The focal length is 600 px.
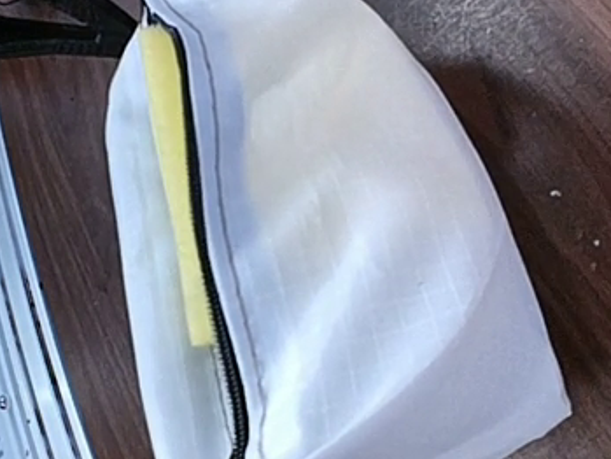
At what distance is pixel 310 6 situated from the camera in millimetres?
146

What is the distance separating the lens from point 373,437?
100 millimetres

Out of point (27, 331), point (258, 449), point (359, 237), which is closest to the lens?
point (258, 449)

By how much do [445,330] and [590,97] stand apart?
125 mm

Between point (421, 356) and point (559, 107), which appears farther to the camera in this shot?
point (559, 107)

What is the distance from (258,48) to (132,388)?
0.217 metres

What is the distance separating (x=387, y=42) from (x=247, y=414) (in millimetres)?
96

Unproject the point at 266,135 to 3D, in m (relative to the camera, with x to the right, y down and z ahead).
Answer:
(-0.008, -0.020, 0.128)

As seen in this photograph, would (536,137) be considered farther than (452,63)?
No

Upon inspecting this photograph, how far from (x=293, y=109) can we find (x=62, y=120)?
0.957ft

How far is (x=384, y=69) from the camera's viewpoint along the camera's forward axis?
0.137 metres

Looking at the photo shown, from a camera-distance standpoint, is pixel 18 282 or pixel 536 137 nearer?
pixel 536 137

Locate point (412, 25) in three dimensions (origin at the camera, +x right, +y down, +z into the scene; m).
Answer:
(0.045, -0.082, 0.229)

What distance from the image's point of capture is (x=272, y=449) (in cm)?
9.1

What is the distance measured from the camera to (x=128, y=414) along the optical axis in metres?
0.296

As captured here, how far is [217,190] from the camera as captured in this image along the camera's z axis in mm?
122

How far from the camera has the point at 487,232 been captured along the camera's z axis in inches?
4.73

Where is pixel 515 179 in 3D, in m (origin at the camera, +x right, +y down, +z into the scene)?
(0.074, -0.017, 0.199)

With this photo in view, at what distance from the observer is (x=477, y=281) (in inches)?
4.44

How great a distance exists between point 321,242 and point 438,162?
0.032 m

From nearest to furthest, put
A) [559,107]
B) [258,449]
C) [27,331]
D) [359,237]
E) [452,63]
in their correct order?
[258,449] → [359,237] → [559,107] → [452,63] → [27,331]

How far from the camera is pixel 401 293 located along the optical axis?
0.109m

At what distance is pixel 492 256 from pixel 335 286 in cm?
3.4
